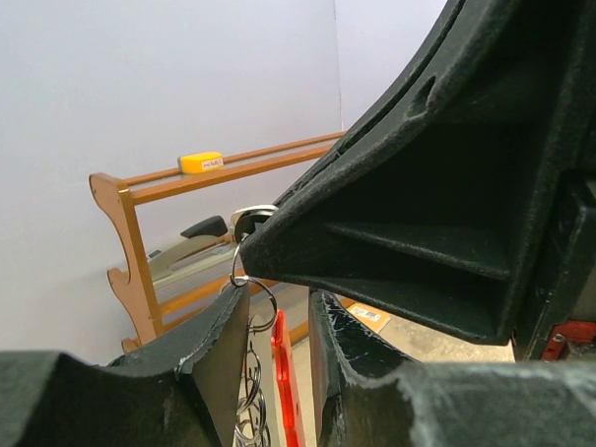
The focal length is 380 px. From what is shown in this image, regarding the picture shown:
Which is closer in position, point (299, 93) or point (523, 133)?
point (523, 133)

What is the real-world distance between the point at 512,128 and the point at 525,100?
0.53 inches

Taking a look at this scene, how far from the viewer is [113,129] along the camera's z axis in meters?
0.55

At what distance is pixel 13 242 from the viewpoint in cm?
49.5

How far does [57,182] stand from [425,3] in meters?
0.64

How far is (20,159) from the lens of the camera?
485 mm

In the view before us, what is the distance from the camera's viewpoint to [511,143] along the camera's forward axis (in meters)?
0.08

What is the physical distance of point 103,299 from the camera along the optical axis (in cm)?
58.1

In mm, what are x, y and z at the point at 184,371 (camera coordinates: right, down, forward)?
(-19, 25, 65)

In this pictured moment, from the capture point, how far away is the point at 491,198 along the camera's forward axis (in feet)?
0.29

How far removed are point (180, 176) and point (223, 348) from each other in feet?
1.41

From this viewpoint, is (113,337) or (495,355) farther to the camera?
(113,337)

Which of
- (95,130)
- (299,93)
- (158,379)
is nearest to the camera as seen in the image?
(158,379)

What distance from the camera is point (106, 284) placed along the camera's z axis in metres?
0.58

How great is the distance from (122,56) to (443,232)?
0.58m

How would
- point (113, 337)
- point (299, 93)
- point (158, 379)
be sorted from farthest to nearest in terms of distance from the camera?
point (299, 93), point (113, 337), point (158, 379)

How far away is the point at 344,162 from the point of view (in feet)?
0.30

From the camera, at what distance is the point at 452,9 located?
0.266 ft

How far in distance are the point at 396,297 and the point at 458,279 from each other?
18 mm

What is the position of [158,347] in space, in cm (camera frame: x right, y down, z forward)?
(-3.0, 2.7, 8.2)

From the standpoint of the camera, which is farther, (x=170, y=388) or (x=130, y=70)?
(x=130, y=70)

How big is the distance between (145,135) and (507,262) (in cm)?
58.7

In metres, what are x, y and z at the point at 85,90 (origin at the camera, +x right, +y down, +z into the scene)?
(-0.290, -0.182, 0.518)
